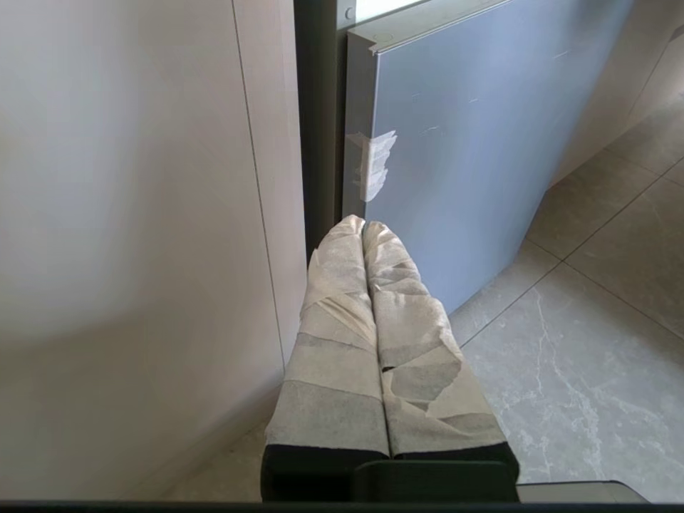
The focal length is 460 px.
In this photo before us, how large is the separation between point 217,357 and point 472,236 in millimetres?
522

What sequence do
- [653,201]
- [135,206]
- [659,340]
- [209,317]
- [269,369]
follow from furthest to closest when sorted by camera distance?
[653,201], [659,340], [269,369], [209,317], [135,206]

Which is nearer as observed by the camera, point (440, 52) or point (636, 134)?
point (440, 52)

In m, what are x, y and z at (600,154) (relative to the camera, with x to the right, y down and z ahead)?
(0.867, -0.344, 1.623)

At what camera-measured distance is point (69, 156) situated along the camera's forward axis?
371mm

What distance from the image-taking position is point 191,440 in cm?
81.5

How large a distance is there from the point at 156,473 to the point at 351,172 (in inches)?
24.84

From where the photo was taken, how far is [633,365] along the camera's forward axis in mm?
1109

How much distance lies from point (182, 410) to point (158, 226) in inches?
14.96

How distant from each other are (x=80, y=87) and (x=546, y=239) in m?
1.279

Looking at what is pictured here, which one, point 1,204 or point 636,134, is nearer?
point 1,204

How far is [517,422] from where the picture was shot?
1.009 m

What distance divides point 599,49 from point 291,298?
0.656 metres

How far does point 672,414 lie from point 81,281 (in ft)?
3.864

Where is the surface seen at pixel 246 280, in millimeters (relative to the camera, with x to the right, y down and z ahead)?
(-136, 32, 643)

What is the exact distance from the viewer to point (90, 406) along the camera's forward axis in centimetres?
57.4

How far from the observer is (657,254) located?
4.376 feet

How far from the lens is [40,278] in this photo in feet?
1.376

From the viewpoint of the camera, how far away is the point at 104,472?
0.687 metres

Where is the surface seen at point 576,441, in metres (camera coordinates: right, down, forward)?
(0.485, 0.385, 0.990)

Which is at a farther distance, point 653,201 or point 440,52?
point 653,201

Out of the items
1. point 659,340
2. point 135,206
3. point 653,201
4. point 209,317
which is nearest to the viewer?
point 135,206

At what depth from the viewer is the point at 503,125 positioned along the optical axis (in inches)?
28.24
